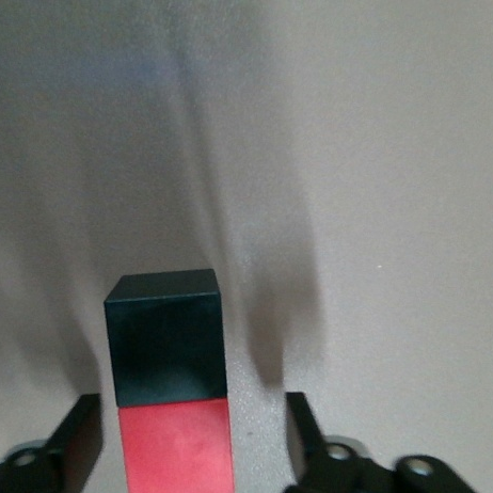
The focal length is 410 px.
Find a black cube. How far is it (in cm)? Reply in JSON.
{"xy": [164, 317], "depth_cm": 11.7}
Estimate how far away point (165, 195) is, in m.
0.15
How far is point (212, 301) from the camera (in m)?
0.12
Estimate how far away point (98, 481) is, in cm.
16.5
